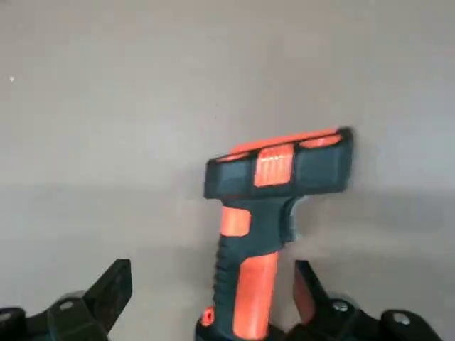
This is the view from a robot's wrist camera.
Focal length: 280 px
Q1. Please give the horizontal and the vertical move that line up the jaws with the scanner at <274, 186>. A rough figure will do. Tell me briefly.
A1. That's 35 mm right and 41 mm up.

Q2. What is the remaining forward travel for the fingers to reach the scanner at <274, 186>? A rough figure will do. Tell me briefly.
A2. Still 18 mm.

